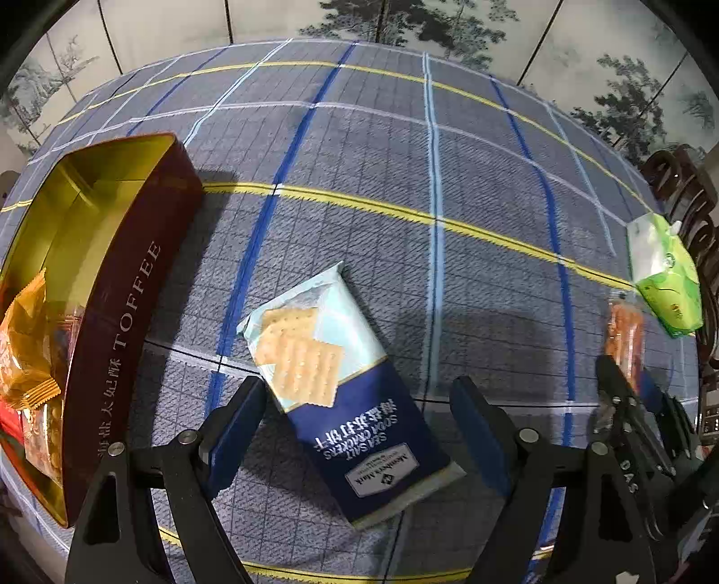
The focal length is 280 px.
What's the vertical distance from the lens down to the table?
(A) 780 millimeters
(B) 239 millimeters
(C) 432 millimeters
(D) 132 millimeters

D

